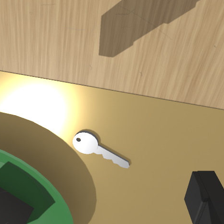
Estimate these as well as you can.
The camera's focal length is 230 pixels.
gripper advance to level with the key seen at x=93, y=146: 7 centimeters
